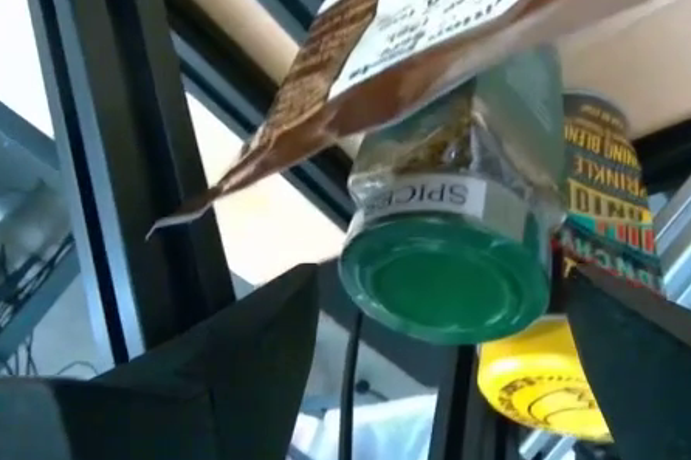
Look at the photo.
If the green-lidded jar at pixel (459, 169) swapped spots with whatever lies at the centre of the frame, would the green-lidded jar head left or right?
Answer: left
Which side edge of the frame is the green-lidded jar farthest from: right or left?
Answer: left
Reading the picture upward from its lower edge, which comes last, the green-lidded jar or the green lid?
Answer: the green-lidded jar
